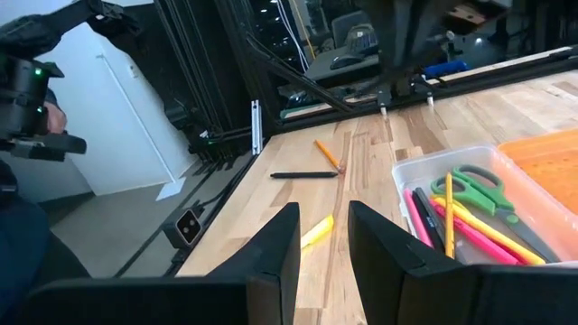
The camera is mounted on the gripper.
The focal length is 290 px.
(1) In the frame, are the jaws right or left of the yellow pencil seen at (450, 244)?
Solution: Left
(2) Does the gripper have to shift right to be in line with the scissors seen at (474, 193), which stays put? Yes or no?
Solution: Yes
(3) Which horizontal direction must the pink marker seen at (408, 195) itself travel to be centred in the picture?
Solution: Left
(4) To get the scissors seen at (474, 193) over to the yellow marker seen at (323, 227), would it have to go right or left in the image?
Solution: Left
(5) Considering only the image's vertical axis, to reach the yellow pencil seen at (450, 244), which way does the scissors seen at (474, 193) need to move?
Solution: Down
